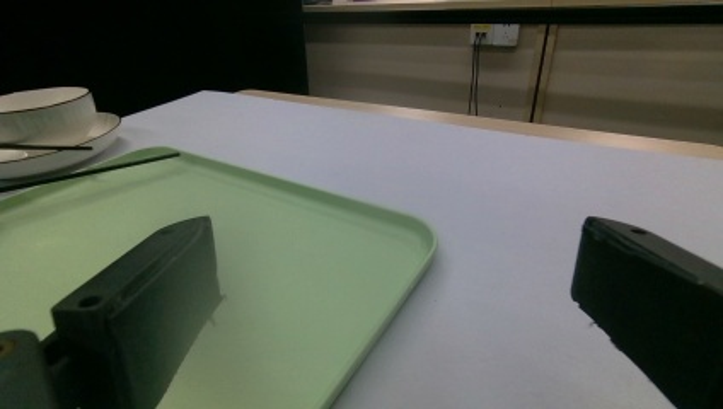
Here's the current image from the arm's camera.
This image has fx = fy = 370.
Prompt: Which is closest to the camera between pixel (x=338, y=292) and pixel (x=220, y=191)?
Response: pixel (x=338, y=292)

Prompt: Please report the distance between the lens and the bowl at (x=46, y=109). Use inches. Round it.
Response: 16 inches

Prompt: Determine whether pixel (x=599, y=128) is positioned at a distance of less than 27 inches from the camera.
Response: no

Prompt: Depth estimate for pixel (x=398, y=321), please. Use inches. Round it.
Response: 8 inches

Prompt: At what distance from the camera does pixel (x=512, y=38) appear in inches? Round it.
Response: 53 inches

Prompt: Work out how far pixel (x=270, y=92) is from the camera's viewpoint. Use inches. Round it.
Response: 32 inches

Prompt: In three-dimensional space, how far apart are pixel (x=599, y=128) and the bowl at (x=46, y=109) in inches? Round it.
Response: 62 inches

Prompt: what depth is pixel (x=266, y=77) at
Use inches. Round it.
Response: 55 inches

